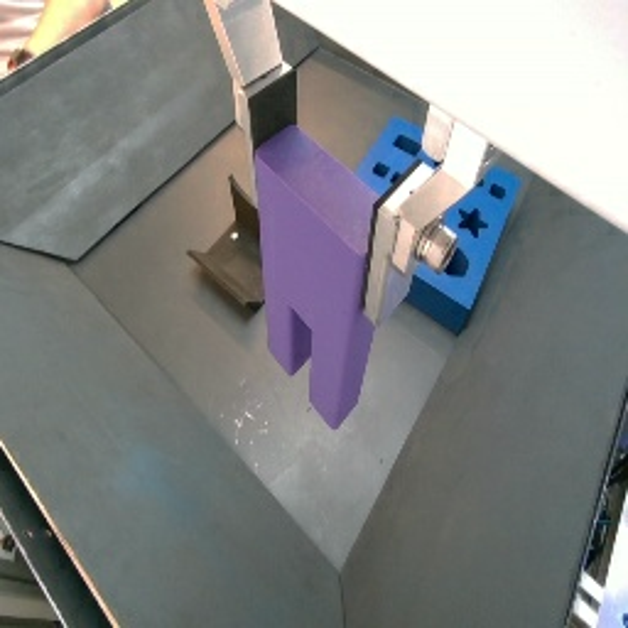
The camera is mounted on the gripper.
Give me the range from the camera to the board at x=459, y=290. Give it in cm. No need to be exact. ~51cm
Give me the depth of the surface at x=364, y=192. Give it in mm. ~127mm
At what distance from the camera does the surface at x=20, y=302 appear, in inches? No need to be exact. ~19in
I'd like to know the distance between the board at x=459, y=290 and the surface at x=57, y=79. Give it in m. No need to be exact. ~0.66m
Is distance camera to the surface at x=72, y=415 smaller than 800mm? yep
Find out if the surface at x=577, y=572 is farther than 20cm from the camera yep
